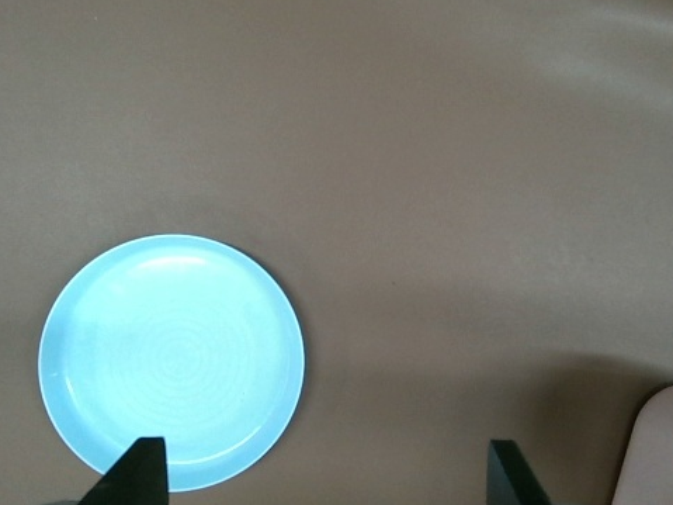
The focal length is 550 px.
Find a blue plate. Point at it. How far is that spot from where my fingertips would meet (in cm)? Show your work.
Where the fingertips would meet: pixel (327, 469), depth ~ 16.4 cm
Blue plate: pixel (170, 341), depth ~ 38.5 cm
Ahead = object depth - fingertip depth = 38.5 - 16.4 = 22.1 cm
Right of the fingertips ~ -12.5 cm
Down from the fingertips ~ -0.7 cm
Total distance = sqrt(ahead**2 + right**2 + down**2) = sqrt(22.1**2 + (-12.5)**2 + (-0.7)**2) = 25.4 cm
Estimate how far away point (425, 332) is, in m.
0.423
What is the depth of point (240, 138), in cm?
38.1
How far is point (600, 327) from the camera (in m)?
0.448
